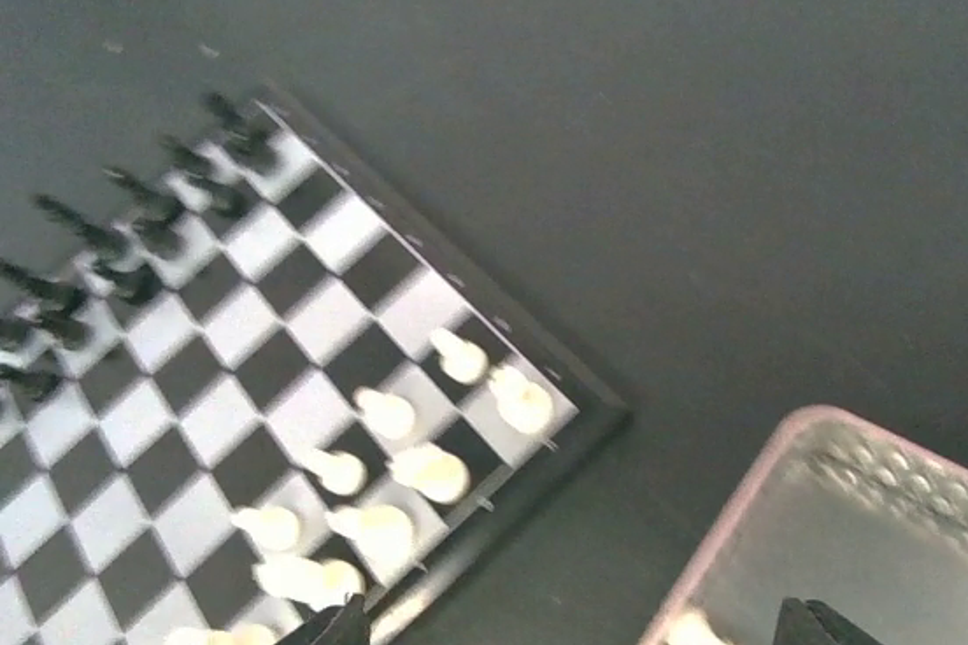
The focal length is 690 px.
What is the forward (approach-axis) distance from the jaw tips to the board at [181, 418]?
A) 44.1cm
B) 12.6cm
C) 19.1cm
D) 29.0cm
C

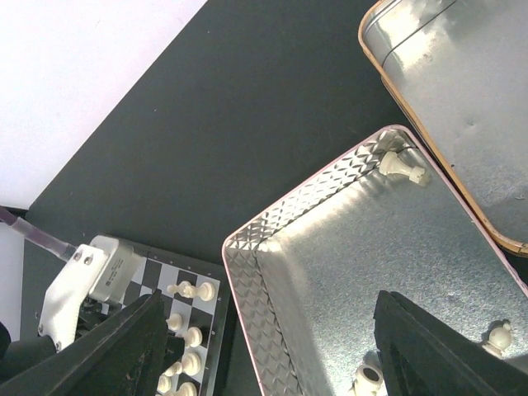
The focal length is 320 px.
What is the forward (approach-axis) distance from the jaw tips to the black-and-silver checked chessboard at [166, 268]?
A) 77.7cm
B) 51.0cm
C) 33.5cm
D) 22.0cm
D

